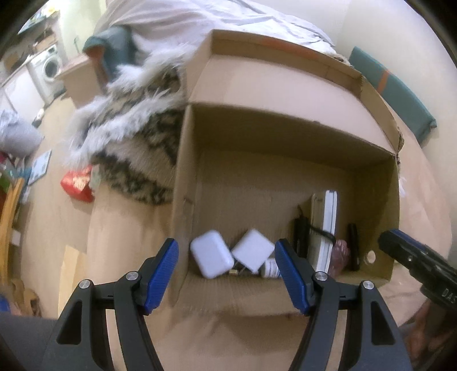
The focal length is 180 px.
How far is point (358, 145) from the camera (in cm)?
16.7
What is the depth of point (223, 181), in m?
0.238
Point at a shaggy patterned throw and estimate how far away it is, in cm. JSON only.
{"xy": [129, 131], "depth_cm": 19.7}
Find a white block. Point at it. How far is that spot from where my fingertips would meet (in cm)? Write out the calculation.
Where the fingertips would meet: at (226, 239), depth: about 13.1 cm
White block: at (213, 256), depth: about 20.0 cm
Forward = object depth - fingertip depth = 20.0 - 13.1 = 6.9 cm
Right of the fingertips: about -1.6 cm
Down from the fingertips: about 4.0 cm
Total distance = sqrt(forward^2 + right^2 + down^2) = sqrt(6.9^2 + (-1.6)^2 + 4.0^2) = 8.1 cm
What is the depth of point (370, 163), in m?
0.204
